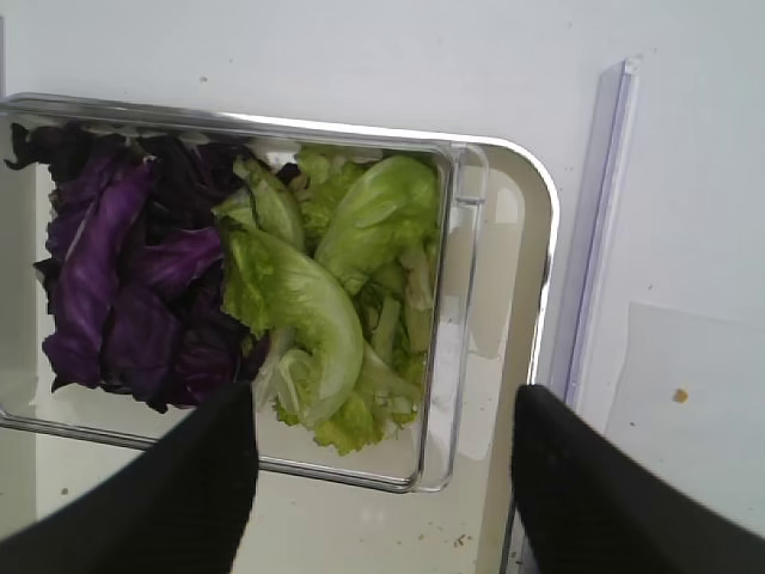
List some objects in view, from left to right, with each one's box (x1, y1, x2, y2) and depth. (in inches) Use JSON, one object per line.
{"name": "clear plastic bin", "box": [0, 94, 557, 493], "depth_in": 11.7}
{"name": "purple cabbage leaf", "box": [5, 123, 97, 183], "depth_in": 9.9}
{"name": "purple cabbage leaf", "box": [43, 164, 152, 387], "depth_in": 9.7}
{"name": "purple cabbage leaf", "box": [102, 283, 182, 413], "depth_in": 9.9}
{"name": "purple cabbage leaf", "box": [122, 227, 222, 300], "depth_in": 10.1}
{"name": "green lettuce leaf", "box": [213, 189, 257, 228], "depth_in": 9.8}
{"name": "green lettuce leaf", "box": [220, 219, 363, 427], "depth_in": 8.8}
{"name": "green lettuce leaf", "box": [234, 159, 305, 251], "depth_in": 9.4}
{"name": "green lettuce leaf", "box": [252, 328, 294, 410], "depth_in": 10.6}
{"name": "green lettuce leaf", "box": [273, 398, 300, 426], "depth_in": 10.3}
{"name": "green lettuce leaf", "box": [290, 147, 366, 251], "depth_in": 9.9}
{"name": "green lettuce leaf", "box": [314, 344, 422, 456], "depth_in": 9.8}
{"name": "green lettuce leaf", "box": [316, 155, 439, 295], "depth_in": 8.7}
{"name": "green lettuce leaf", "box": [372, 295, 402, 365], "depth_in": 9.5}
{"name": "green lettuce leaf", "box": [393, 349, 426, 389], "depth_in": 9.9}
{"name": "green lettuce leaf", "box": [399, 244, 434, 354], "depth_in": 9.1}
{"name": "green lettuce leaf", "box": [424, 238, 439, 285], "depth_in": 9.1}

